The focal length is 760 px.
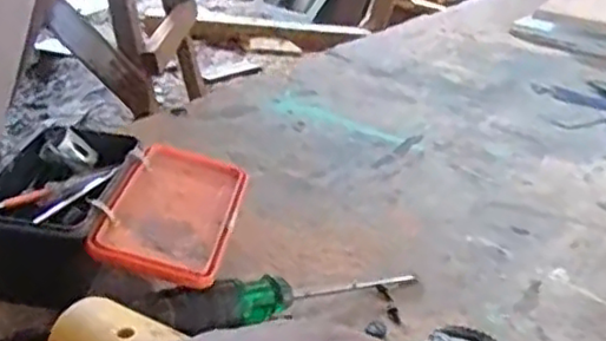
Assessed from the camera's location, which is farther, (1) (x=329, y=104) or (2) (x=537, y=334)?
(1) (x=329, y=104)

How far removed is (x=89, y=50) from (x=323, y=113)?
1211 mm

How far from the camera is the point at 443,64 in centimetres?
102.9

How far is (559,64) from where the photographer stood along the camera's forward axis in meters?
1.08

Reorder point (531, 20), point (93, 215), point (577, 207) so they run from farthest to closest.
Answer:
point (531, 20) → point (577, 207) → point (93, 215)

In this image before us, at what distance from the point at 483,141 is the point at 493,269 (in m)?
0.26

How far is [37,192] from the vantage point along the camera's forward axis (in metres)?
0.49

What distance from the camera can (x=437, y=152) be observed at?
761 mm

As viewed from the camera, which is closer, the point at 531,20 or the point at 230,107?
the point at 230,107

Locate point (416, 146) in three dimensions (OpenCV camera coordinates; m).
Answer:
(0.111, -0.023, 0.769)

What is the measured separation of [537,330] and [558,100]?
18.68 inches

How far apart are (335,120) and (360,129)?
3.1cm

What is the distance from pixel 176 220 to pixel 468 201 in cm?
29.4

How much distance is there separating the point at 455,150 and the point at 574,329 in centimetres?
28.1

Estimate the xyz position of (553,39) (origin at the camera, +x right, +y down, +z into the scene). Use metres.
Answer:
(0.367, -0.193, 1.171)

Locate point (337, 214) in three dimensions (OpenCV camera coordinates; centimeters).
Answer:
(2.8, 3.5, 62.3)

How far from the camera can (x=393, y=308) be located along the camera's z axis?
51.0 centimetres

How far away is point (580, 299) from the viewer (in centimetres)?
55.7

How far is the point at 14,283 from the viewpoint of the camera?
1.534ft

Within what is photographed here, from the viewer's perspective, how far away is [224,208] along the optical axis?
19.92 inches

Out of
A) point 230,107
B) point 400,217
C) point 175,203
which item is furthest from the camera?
point 230,107

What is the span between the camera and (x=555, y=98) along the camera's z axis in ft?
3.08

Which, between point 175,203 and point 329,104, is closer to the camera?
point 175,203
